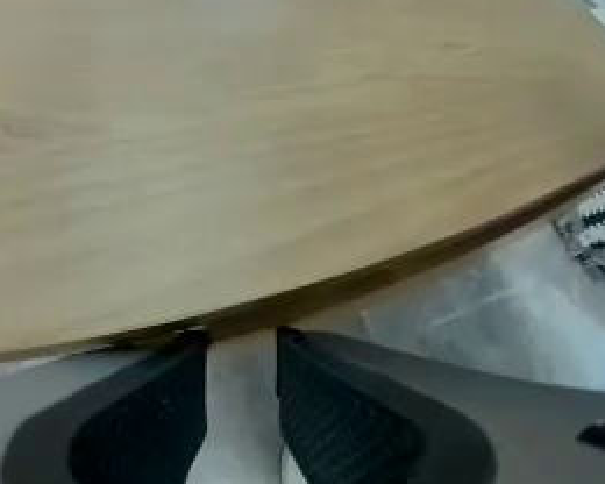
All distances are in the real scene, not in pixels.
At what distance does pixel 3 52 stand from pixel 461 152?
0.159m

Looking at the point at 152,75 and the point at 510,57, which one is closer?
the point at 152,75

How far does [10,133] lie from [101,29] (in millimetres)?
53

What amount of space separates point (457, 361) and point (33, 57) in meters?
0.660

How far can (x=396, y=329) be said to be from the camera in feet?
1.909

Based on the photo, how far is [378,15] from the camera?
0.142 metres

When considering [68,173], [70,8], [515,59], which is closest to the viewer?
[68,173]

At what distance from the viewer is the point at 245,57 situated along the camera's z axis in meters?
0.106

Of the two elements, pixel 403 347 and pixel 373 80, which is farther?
pixel 403 347

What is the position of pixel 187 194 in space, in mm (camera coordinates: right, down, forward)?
(-27, -11, 81)

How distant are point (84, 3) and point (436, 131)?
140 millimetres

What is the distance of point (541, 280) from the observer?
717mm

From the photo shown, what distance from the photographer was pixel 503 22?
182 mm

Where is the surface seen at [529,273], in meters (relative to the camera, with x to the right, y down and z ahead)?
(0.473, 0.080, 0.714)

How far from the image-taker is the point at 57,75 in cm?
8.3

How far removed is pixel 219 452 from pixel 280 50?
0.480 m

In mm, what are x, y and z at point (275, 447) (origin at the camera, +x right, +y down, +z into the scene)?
(-27, 274, 457)

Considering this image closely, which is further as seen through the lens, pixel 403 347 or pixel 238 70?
pixel 403 347

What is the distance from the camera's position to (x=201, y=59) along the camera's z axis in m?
0.101

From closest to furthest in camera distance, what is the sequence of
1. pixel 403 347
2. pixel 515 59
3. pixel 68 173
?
1. pixel 68 173
2. pixel 515 59
3. pixel 403 347

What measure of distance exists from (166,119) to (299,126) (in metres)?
0.038

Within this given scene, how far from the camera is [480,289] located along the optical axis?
0.658m

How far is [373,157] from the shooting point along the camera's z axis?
102mm
